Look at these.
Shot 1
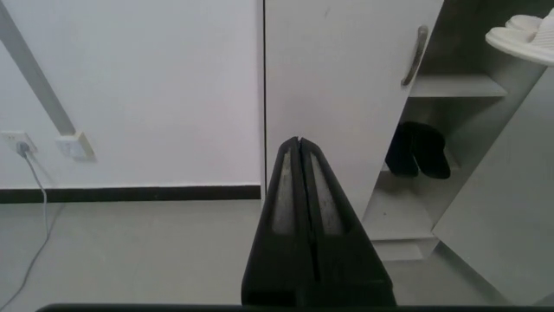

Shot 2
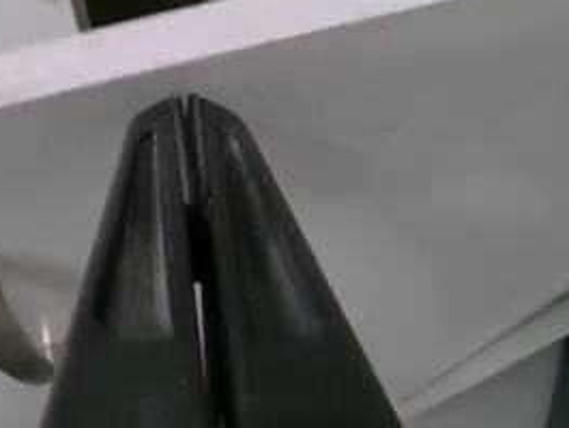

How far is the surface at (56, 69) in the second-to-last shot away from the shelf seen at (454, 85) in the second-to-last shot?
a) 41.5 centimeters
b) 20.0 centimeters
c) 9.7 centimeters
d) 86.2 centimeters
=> d
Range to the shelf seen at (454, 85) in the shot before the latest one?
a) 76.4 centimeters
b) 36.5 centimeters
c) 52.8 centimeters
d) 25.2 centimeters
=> c
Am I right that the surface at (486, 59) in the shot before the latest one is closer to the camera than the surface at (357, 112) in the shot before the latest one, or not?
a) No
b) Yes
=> a
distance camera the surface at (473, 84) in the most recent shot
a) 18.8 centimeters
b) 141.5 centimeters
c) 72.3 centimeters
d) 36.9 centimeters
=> a
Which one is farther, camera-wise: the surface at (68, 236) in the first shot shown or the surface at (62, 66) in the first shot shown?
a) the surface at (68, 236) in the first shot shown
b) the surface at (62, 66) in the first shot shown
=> a
